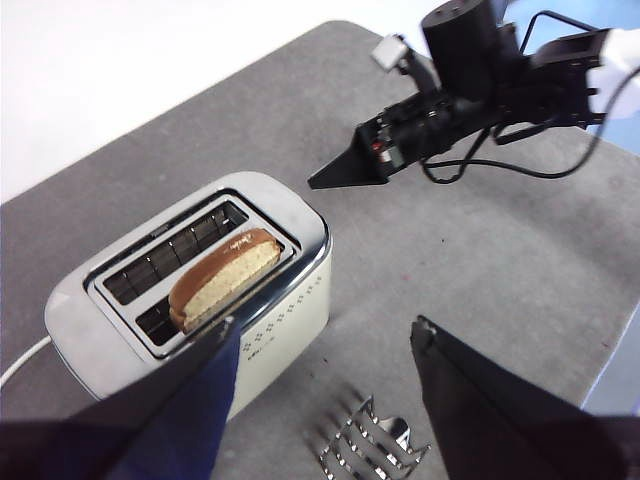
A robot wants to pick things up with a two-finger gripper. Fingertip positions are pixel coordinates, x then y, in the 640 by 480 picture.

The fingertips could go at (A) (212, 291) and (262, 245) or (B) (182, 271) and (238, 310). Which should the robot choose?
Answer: B

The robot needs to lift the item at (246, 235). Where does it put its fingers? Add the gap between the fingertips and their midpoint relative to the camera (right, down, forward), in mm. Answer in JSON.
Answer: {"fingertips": [[200, 255], [247, 306]], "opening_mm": 67, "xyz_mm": [-88, 33, 381]}

